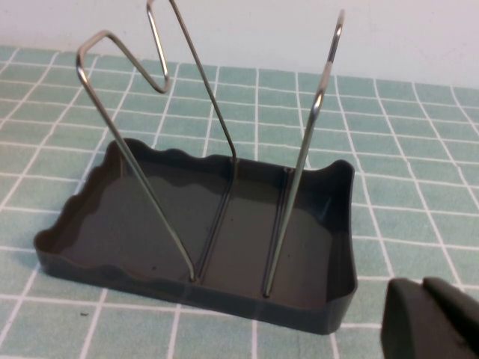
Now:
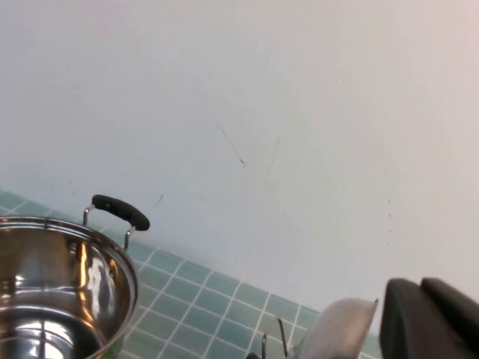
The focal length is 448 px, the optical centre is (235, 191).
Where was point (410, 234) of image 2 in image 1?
out of view
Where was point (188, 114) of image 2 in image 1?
out of view
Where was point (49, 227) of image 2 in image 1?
out of view
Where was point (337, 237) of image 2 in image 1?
out of view
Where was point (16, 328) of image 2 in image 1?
out of view
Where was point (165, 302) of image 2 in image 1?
[43, 94]
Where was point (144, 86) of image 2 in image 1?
out of view
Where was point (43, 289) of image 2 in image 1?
out of view
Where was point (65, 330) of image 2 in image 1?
out of view
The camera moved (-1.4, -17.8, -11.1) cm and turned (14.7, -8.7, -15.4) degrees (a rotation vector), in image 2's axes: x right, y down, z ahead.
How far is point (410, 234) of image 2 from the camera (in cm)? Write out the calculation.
In image 1: out of view, so can't triangulate
Depth by eye ≈ 62.0 cm
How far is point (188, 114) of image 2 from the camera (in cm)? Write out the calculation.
In image 1: out of view, so can't triangulate
Depth by eye ≈ 64.7 cm
